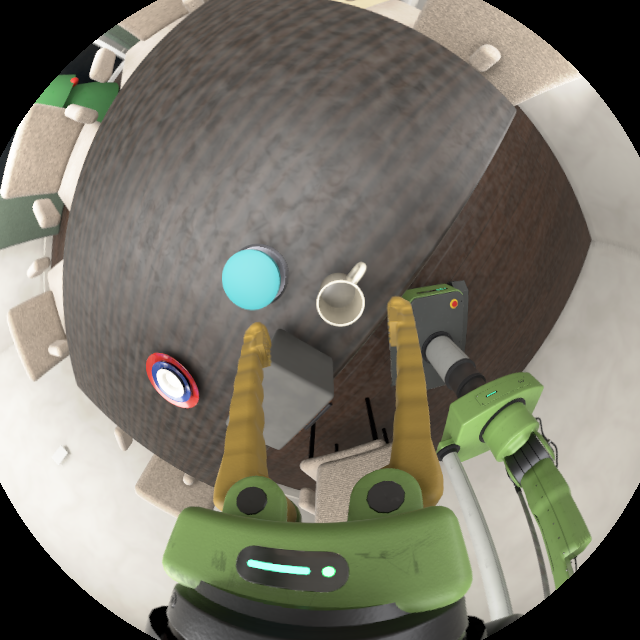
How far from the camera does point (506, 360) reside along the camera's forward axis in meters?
1.342

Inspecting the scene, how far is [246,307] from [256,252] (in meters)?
0.103

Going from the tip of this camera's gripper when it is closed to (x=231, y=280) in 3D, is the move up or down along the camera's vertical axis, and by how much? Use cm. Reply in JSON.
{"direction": "up", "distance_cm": 7.3}

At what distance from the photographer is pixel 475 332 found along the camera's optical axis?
1.253 metres

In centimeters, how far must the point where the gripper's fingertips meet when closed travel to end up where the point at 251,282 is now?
23.7

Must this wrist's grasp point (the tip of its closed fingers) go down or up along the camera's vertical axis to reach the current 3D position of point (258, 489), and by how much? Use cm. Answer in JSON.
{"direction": "down", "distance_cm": 4.4}

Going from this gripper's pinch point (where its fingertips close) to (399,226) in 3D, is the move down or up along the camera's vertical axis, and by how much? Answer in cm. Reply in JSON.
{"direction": "up", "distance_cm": 18.0}

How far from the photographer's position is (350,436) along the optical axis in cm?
164.7

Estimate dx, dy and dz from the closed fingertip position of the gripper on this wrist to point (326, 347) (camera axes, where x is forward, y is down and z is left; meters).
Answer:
(0.292, 0.057, -0.008)

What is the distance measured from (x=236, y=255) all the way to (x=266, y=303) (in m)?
0.102

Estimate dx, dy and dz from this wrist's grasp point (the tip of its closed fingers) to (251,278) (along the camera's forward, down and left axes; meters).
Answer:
(0.186, -0.075, 0.125)

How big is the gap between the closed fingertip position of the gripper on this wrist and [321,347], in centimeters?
29.8

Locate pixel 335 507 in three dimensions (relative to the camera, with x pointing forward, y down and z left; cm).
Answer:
(76.6, 90.4, -7.5)

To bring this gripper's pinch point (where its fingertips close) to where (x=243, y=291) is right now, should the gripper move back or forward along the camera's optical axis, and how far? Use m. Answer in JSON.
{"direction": "forward", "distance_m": 0.195}

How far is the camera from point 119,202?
33.3cm

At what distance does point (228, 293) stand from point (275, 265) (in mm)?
104

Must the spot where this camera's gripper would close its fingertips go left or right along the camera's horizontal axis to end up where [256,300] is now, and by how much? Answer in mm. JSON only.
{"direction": "left", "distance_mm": 119}

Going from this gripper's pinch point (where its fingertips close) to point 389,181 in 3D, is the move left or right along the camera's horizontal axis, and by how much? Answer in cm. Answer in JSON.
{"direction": "right", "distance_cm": 12.4}

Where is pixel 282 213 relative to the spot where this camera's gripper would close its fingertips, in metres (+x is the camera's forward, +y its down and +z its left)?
(0.191, -0.200, 0.075)

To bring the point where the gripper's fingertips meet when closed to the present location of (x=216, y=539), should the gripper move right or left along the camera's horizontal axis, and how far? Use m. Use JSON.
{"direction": "left", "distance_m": 0.025}
